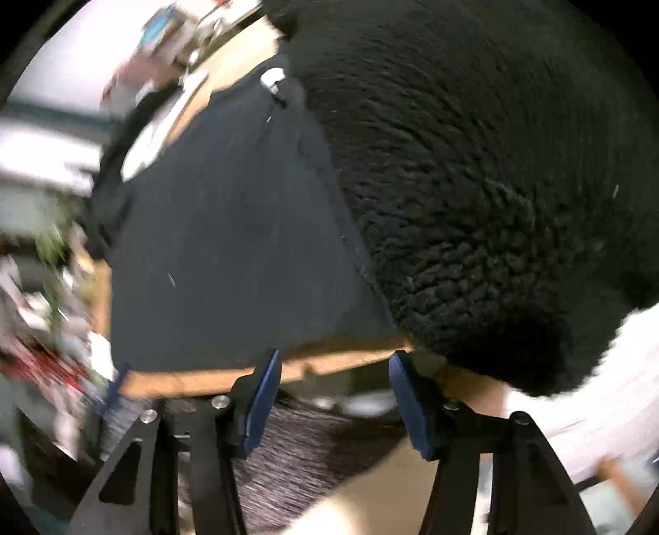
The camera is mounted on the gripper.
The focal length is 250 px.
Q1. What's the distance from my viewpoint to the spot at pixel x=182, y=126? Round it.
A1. 0.31m

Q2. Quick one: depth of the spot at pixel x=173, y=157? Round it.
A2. 0.30m

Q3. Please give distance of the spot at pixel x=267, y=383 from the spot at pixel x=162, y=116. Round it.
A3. 0.55m

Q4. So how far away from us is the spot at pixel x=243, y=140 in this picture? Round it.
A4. 0.24m

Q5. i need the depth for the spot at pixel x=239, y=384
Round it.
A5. 0.09m

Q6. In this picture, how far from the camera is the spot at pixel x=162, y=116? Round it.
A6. 0.33m

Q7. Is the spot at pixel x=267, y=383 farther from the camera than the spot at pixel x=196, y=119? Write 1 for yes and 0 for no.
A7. 0

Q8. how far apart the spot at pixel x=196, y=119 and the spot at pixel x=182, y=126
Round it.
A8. 0.05m

